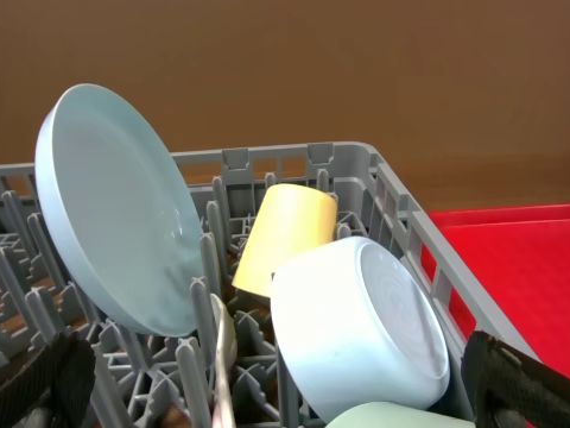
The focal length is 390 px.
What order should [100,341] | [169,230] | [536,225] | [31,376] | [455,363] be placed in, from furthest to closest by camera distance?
[536,225], [169,230], [100,341], [455,363], [31,376]

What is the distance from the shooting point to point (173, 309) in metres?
0.29

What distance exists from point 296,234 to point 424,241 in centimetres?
9.0

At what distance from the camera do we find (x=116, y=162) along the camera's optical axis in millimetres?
293

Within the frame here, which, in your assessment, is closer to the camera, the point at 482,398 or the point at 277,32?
the point at 482,398

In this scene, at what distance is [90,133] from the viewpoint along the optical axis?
267 mm

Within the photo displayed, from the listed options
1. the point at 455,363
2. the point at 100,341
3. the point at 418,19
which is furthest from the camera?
the point at 418,19

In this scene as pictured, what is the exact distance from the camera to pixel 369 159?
1.309ft

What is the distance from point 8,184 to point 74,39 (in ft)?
0.76

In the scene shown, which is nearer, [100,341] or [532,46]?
[100,341]

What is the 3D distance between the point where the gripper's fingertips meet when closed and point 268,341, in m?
0.22

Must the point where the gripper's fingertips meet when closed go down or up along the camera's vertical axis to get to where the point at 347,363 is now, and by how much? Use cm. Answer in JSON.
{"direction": "down", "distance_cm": 3.6}

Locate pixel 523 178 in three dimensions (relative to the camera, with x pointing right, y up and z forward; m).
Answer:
(0.341, 0.050, 0.555)

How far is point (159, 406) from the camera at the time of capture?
25.3cm

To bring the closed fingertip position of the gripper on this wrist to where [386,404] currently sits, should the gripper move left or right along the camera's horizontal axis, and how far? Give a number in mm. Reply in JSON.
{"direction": "right", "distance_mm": 47}

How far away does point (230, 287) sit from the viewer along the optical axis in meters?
0.36

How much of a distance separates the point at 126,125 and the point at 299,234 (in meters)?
0.17

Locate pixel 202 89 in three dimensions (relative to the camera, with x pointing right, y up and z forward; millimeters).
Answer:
(-122, 183, 566)

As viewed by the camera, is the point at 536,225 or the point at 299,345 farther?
the point at 536,225

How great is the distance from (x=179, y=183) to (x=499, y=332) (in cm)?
27.9

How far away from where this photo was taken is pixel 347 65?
0.56m

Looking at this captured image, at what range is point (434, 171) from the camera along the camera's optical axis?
588 millimetres

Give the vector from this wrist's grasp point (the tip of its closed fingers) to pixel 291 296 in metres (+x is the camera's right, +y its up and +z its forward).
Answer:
(0.006, -0.010, 0.112)

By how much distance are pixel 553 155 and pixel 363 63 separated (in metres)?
0.35

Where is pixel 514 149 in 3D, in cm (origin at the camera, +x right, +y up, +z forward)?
(37.5, 10.6, 63.3)

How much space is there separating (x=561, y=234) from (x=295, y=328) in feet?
1.24

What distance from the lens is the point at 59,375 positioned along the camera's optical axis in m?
0.08
